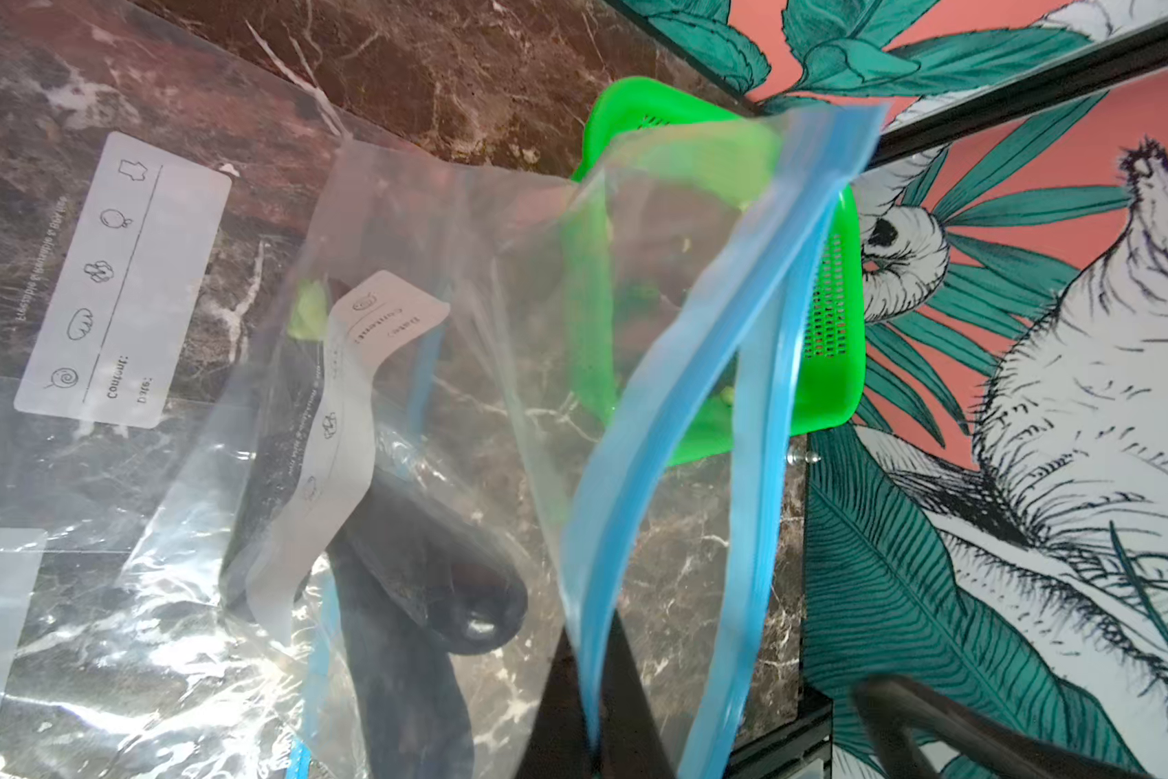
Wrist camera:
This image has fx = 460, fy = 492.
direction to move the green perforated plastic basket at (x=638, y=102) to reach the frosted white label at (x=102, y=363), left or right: left
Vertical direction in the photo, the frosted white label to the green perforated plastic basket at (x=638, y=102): up.
